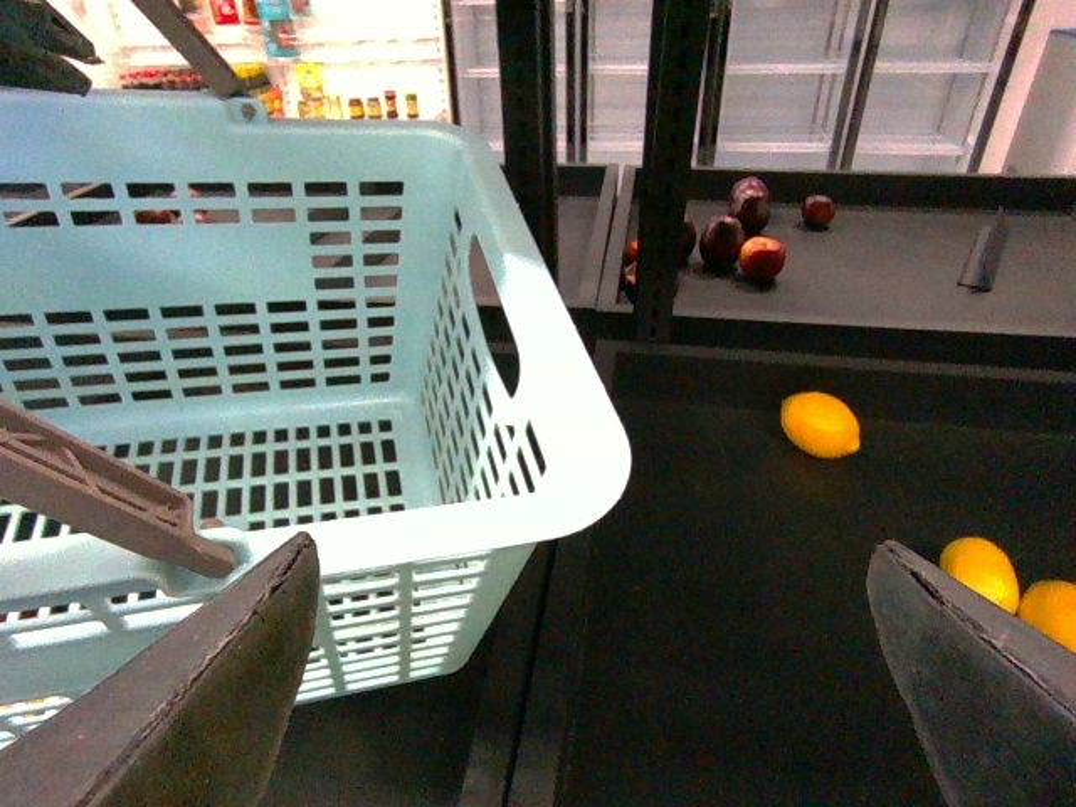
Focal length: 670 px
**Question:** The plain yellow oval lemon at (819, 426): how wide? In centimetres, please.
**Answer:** 8 centimetres

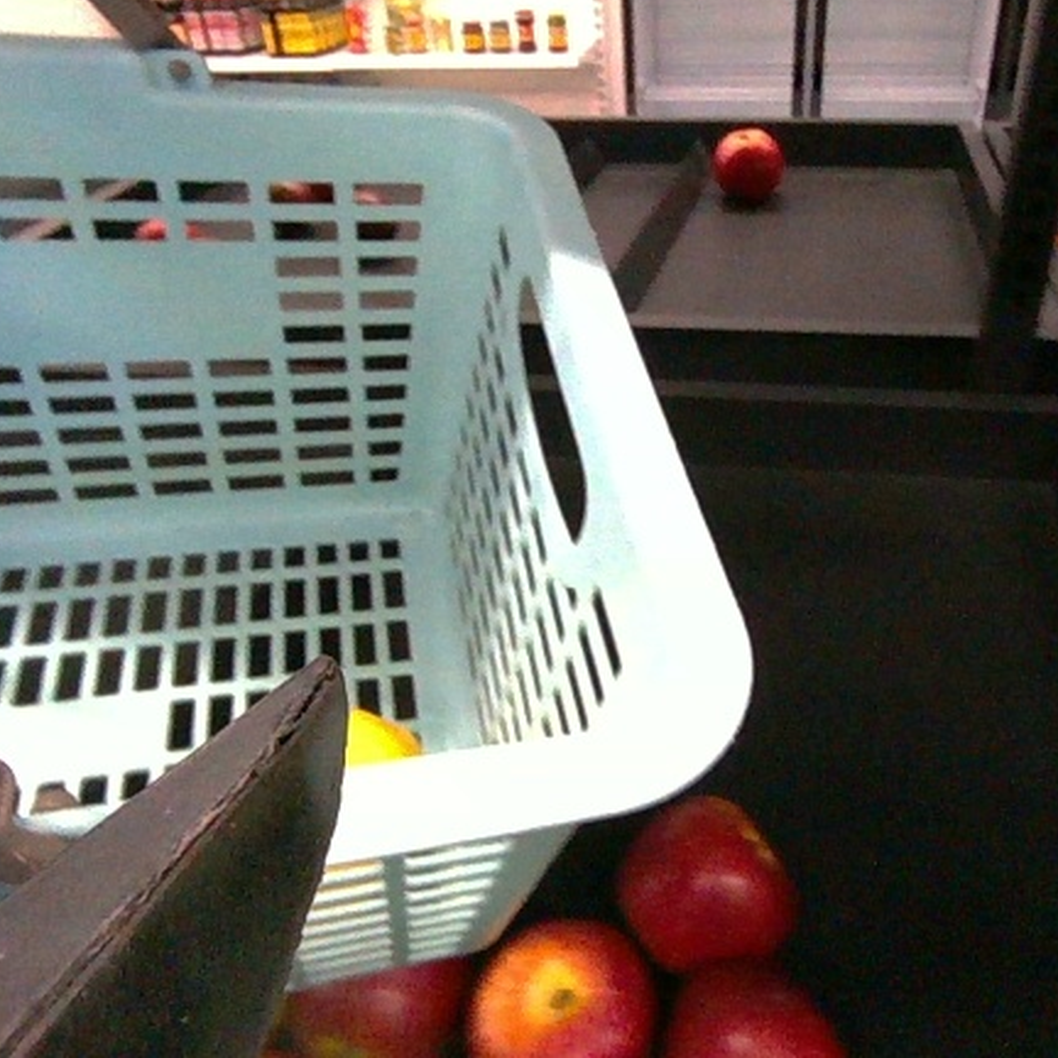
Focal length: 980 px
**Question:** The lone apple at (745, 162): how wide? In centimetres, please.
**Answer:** 10 centimetres

